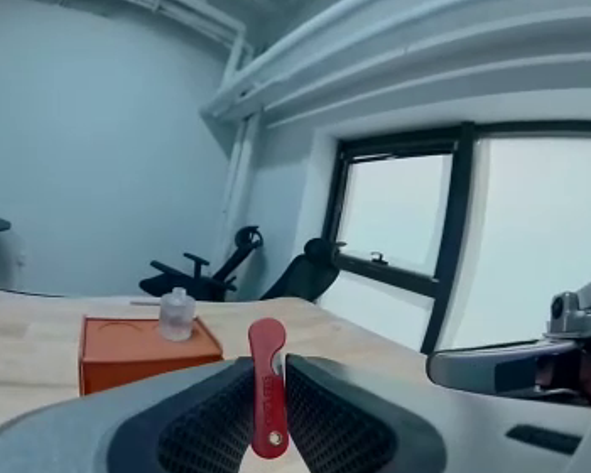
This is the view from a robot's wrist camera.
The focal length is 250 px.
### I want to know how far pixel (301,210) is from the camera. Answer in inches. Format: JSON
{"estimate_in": 68.2}

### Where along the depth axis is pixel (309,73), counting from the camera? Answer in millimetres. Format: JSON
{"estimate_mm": 1379}

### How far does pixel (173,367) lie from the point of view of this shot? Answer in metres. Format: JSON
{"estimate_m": 0.365}

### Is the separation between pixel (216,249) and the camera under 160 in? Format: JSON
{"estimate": true}

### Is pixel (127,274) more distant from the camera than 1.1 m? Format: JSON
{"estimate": true}

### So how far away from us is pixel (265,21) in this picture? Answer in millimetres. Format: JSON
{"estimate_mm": 2189}

